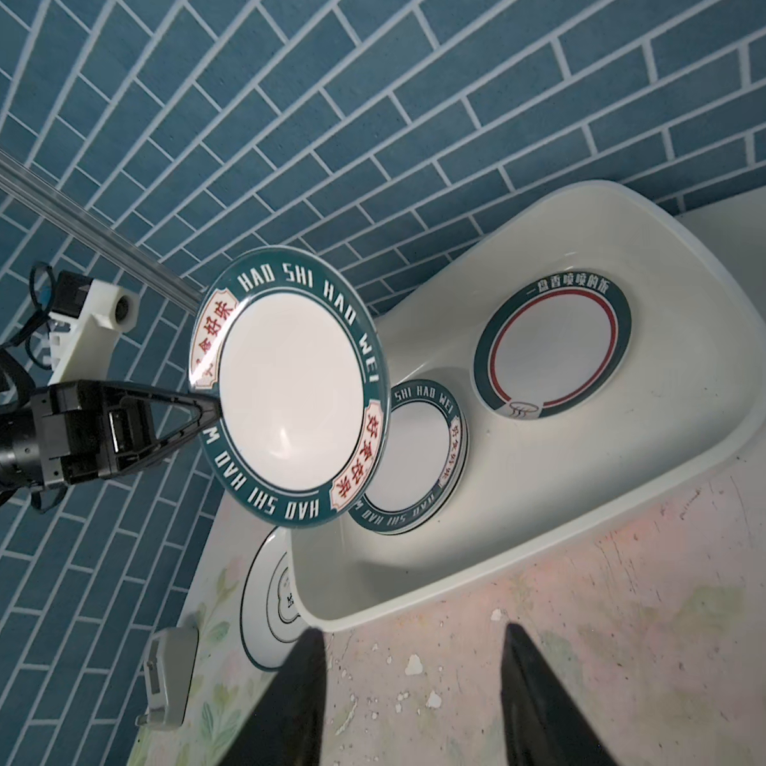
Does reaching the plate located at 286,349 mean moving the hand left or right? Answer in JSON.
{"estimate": "left"}
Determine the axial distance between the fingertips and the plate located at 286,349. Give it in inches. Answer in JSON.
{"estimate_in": 8.9}
